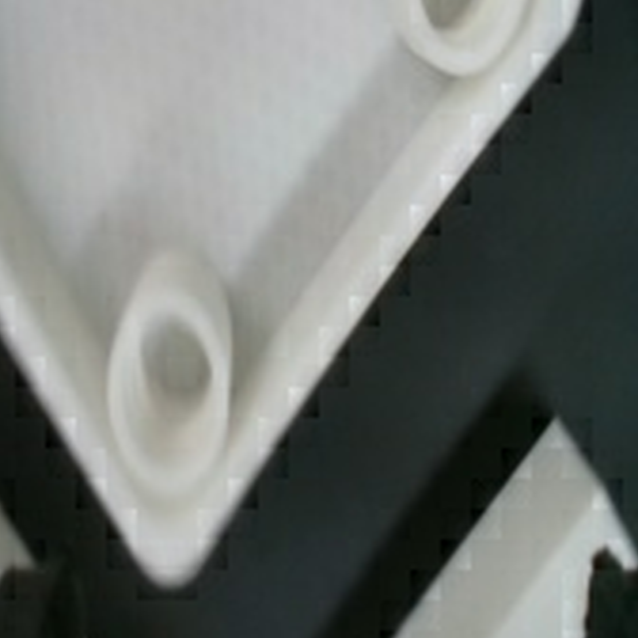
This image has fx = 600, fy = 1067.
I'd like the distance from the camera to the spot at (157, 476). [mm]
186
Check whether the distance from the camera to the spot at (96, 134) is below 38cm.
yes
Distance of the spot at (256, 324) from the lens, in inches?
7.7
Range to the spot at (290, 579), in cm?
21.3
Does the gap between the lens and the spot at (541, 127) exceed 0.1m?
yes
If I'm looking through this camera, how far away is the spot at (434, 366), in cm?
20.4
